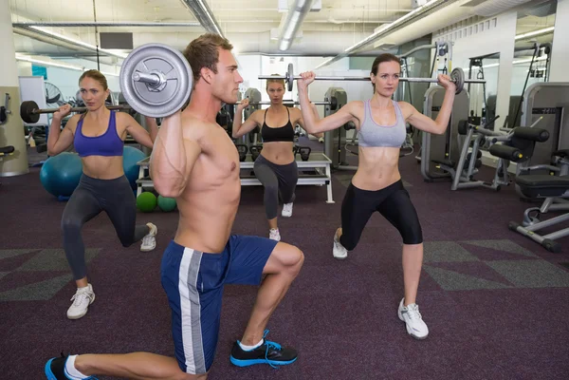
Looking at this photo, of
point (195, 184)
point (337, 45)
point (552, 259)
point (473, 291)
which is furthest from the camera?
point (337, 45)

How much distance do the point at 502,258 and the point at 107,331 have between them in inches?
97.6

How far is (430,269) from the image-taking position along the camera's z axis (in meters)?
2.78

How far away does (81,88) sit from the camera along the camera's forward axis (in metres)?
2.29

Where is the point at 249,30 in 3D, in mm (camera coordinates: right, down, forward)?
(-919, -4218, 11633)

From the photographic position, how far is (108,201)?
229 centimetres

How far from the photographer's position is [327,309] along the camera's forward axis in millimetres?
2240

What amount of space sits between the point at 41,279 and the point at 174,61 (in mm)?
2170

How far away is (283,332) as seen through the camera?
2010mm

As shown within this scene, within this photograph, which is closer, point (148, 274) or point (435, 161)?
point (148, 274)

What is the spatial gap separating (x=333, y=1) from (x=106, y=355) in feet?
28.3

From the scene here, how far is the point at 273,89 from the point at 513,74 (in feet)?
16.8

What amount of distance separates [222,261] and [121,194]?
113cm

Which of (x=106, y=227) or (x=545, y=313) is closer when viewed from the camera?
(x=545, y=313)

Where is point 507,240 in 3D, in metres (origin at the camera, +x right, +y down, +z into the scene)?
(1.70, 0.39, 3.34)

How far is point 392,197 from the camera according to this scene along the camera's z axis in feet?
6.95

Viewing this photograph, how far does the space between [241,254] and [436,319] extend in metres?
1.16

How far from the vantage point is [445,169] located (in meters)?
5.84

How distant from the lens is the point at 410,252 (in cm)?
202

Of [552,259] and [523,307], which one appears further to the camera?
[552,259]

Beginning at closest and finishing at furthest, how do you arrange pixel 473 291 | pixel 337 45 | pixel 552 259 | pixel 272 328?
1. pixel 272 328
2. pixel 473 291
3. pixel 552 259
4. pixel 337 45

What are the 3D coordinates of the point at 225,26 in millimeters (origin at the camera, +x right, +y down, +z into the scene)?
(-1487, -4105, 10992)

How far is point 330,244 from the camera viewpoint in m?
3.27
